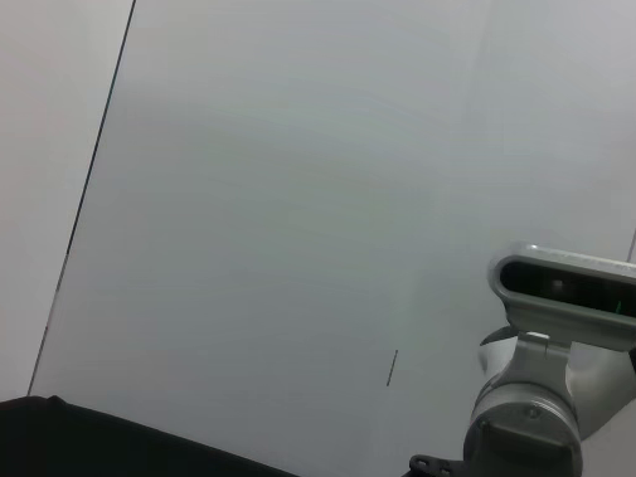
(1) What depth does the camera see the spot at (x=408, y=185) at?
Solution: About 82.5cm from the camera.
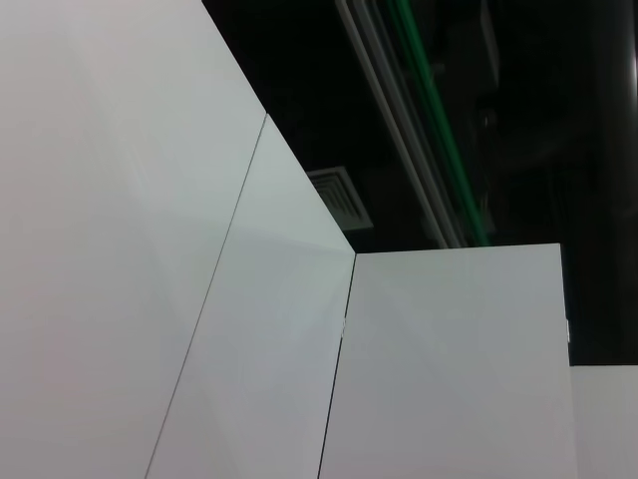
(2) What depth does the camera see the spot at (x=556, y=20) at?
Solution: About 227.2cm from the camera.
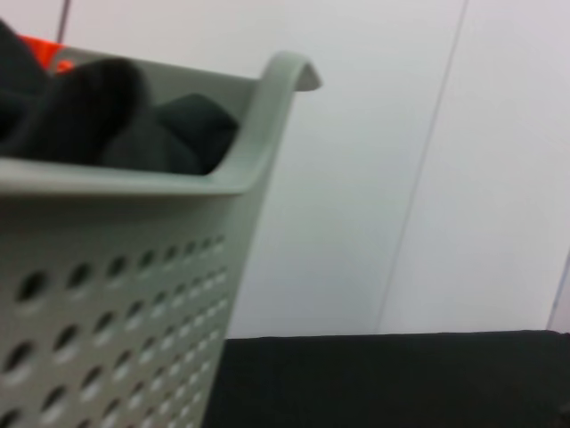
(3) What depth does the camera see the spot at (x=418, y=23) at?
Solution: About 55.1cm from the camera.
